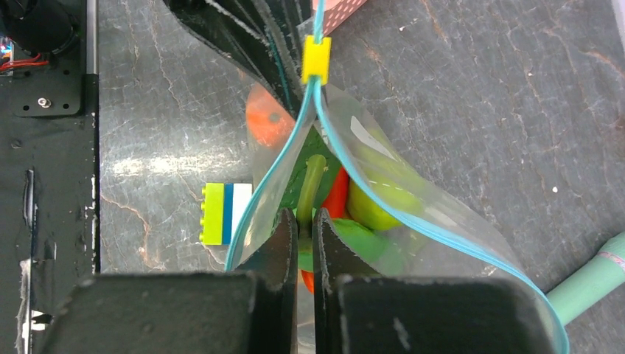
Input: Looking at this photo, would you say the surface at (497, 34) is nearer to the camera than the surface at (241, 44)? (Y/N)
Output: N.
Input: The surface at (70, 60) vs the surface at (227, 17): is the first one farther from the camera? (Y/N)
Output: Y.
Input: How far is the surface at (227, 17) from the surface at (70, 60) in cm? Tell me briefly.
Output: About 33.3 centimeters.
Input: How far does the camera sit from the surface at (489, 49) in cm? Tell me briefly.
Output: The depth is 42.7 centimeters.
